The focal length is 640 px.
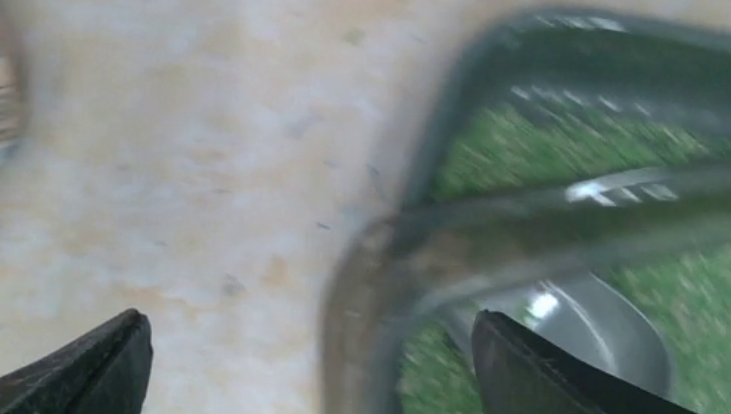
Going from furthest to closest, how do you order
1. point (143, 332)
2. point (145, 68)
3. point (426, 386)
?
point (145, 68), point (426, 386), point (143, 332)

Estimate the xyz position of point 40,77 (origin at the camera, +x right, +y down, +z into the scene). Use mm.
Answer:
(-194, -77, 372)

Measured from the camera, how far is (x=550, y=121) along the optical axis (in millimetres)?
363

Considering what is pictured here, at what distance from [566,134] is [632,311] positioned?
0.334 ft

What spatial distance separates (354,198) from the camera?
36.3 centimetres

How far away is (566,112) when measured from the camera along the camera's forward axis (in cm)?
36.3

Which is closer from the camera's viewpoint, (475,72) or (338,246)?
(475,72)

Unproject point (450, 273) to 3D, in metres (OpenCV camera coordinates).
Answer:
(0.033, 0.026, 0.251)

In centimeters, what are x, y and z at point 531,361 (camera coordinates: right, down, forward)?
(2.8, 2.7, 11.0)

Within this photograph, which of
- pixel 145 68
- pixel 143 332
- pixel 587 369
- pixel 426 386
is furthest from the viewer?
pixel 145 68

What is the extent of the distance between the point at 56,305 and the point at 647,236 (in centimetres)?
31.1

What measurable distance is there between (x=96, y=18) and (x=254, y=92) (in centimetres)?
10.7

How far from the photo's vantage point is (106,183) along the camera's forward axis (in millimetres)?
365

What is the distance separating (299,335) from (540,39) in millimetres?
199

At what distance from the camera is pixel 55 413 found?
0.302ft

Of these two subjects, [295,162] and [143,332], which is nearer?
[143,332]

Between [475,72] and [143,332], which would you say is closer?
[143,332]

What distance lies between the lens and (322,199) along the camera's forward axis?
36.3 centimetres

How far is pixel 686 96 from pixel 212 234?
0.270 metres

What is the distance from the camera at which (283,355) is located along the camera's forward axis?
0.353 meters

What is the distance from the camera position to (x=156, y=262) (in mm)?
359

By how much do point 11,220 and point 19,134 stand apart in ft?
0.167

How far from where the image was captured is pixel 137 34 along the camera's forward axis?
37.5 cm
